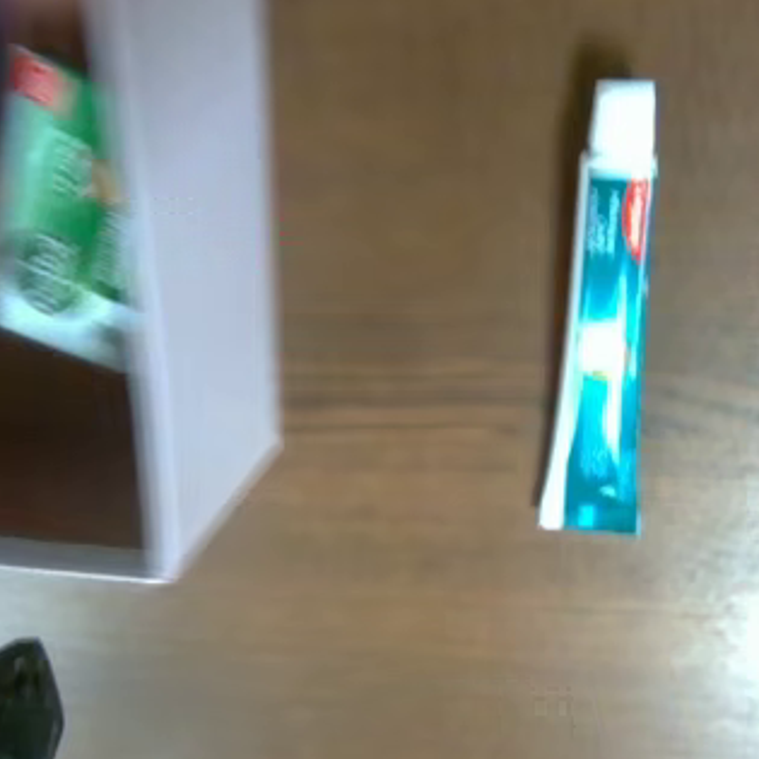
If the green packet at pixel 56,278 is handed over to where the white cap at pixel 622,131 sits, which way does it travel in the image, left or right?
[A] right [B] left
A
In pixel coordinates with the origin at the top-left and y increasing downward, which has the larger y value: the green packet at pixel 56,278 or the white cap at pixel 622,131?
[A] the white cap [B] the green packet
B
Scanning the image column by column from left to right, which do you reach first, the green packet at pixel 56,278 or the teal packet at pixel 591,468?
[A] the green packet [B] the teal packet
A
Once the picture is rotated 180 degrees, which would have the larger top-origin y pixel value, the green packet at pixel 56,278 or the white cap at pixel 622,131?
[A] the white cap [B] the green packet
A
